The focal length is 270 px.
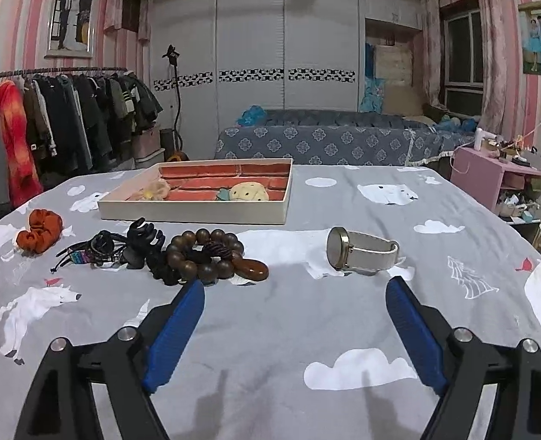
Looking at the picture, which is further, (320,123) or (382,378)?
(320,123)

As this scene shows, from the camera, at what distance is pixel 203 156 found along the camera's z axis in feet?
12.036

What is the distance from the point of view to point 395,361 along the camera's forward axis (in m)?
0.155

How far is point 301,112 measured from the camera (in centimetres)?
320.8

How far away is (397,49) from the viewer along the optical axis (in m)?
2.906

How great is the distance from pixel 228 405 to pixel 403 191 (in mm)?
441

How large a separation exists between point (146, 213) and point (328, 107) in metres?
3.439

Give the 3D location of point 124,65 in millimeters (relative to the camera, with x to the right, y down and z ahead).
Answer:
(-1918, -1931, 2588)

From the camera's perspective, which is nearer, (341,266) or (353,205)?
(341,266)

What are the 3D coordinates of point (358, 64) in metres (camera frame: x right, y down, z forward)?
(1.160, -2.110, 3.008)

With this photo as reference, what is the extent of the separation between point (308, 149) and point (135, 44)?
10.069 ft

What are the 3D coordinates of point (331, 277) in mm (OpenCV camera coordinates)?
(61, 58, 256)

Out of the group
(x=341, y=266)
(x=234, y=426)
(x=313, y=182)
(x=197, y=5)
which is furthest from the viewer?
(x=197, y=5)

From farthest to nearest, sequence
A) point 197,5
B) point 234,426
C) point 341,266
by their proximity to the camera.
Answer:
point 197,5, point 341,266, point 234,426

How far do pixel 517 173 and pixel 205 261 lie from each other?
194.8cm

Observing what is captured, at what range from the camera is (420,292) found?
21.7cm

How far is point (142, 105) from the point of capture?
2.277 metres

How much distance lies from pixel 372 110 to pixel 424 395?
3749mm

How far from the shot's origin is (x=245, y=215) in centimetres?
36.7

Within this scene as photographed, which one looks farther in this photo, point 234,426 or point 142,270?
point 142,270

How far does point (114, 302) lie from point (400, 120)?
10.985ft

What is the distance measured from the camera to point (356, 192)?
45.4cm

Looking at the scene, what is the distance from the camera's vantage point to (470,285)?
210 millimetres
